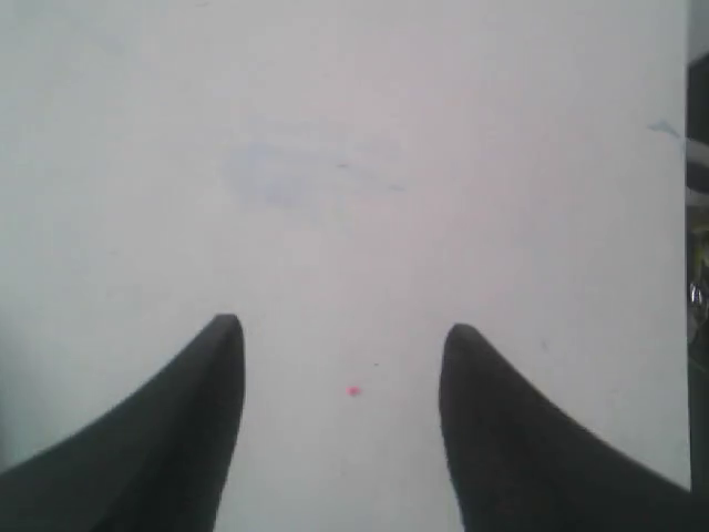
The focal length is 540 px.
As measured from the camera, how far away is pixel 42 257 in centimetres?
29.1

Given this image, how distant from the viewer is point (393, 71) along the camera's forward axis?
1.273 feet

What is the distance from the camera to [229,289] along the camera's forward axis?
0.313m

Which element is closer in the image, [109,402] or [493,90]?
[109,402]

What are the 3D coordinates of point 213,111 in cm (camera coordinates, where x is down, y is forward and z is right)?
(-8.1, 34.2, -8.7)

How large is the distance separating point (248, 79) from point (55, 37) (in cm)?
11.3

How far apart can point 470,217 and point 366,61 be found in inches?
5.17

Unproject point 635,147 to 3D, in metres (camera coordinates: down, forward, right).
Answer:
(-0.072, 0.427, 0.219)

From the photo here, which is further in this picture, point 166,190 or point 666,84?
point 666,84

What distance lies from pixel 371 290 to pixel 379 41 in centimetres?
18.2

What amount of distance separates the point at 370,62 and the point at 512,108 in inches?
4.39

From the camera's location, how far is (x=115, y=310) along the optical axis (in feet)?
0.962

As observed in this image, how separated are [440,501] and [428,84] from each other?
0.890 ft

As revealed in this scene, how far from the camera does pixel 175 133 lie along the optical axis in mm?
331

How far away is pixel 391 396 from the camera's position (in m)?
0.320

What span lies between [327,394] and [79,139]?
203mm

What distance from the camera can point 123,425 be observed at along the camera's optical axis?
2.98 inches

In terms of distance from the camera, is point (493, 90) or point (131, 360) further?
point (493, 90)

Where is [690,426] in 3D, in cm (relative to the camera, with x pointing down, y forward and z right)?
(12.4, 36.9, 22.6)

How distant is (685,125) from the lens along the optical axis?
45.1 centimetres

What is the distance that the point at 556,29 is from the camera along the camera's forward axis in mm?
441
